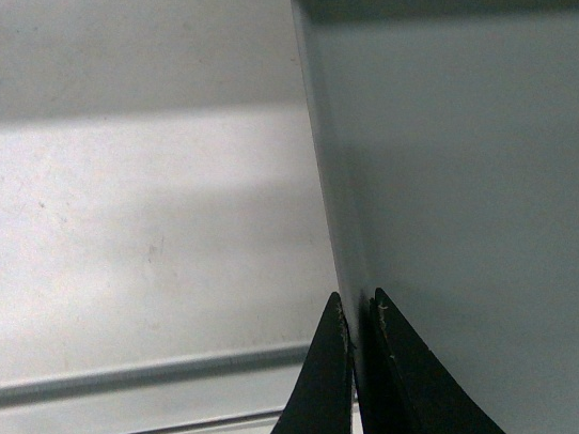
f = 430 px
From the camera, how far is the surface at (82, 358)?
0.183 m
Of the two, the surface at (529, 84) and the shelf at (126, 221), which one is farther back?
the shelf at (126, 221)
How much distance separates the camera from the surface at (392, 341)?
0.079 m
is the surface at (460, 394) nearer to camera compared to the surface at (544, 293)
yes
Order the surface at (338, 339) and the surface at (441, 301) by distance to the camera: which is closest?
the surface at (338, 339)
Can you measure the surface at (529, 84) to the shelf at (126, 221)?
0.173 m
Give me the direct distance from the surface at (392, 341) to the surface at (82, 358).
0.151 m
